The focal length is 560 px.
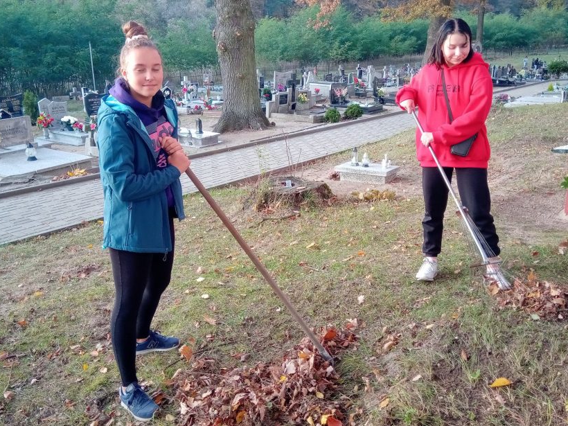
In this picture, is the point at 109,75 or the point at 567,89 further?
the point at 109,75

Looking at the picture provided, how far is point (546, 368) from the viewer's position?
2.90 meters

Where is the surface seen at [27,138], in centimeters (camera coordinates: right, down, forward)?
(-580, -168, 1282)

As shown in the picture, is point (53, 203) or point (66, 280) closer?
point (66, 280)

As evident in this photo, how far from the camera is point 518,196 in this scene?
305 inches

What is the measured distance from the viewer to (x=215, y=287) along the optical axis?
4894mm

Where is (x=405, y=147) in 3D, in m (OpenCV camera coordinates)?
(2.65, -1.42, 12.07)

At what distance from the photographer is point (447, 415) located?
273 centimetres

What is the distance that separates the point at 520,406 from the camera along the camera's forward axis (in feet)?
8.89

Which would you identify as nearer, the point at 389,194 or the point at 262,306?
the point at 262,306

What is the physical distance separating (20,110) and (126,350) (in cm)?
1735

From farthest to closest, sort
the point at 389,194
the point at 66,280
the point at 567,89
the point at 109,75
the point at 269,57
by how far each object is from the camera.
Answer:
1. the point at 269,57
2. the point at 109,75
3. the point at 567,89
4. the point at 389,194
5. the point at 66,280

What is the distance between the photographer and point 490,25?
168 feet

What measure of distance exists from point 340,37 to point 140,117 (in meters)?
40.1

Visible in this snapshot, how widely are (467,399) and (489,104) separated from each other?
1854 mm

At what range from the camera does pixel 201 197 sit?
354 inches

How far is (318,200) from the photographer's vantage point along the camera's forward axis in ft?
25.0

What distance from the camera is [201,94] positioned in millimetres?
25814

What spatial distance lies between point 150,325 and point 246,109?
13428 millimetres

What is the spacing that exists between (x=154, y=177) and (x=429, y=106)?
2.06 metres

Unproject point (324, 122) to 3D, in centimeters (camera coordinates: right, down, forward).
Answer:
(133, -296, 1817)

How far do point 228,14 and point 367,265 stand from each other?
12.8 meters

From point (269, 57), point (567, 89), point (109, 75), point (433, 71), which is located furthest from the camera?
point (269, 57)
